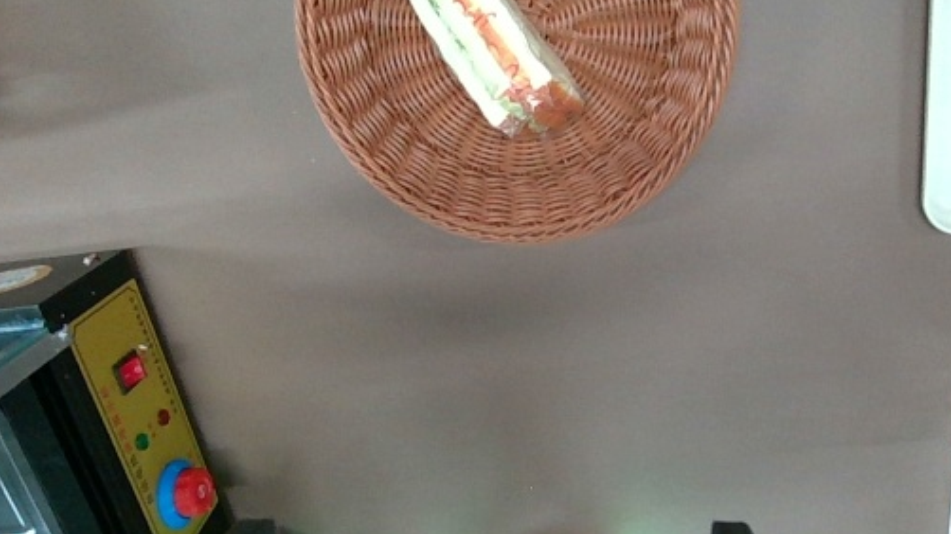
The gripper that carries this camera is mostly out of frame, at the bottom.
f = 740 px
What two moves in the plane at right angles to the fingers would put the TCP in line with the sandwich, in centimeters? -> left by 2.5 cm; up by 16.2 cm
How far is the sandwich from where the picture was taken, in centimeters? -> 44.5 cm
